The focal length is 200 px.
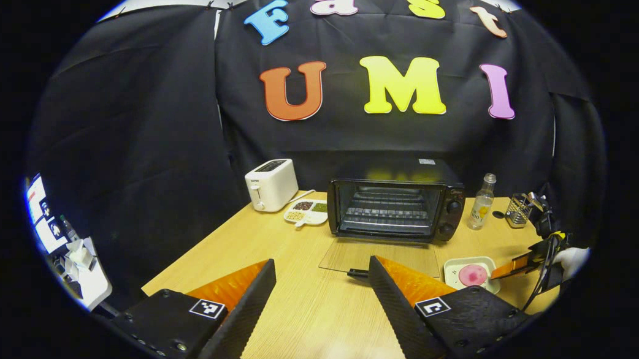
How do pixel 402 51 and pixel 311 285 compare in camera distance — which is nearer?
pixel 311 285

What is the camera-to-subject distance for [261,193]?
2.062 ft

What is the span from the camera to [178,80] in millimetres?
567

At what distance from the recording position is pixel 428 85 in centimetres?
60.0

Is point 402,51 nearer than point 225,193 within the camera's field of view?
Yes

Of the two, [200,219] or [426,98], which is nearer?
[426,98]

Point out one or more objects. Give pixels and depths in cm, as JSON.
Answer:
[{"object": "oven", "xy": [394, 209], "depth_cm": 53.3}]

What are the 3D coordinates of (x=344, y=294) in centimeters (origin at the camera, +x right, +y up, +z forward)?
(4.9, -25.9, 32.3)

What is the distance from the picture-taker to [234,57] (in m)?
0.68

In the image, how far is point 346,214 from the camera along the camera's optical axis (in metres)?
0.53

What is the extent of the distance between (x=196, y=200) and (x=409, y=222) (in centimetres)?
86.1

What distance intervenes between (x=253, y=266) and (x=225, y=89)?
2.957 feet

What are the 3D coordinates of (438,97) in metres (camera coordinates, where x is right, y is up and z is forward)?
(0.468, 0.370, 0.604)

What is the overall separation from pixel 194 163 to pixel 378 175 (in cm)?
75.5

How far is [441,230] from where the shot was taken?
15.18 inches

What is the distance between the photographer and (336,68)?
672 millimetres

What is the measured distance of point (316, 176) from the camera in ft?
2.78

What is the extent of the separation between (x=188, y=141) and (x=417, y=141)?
0.95 m
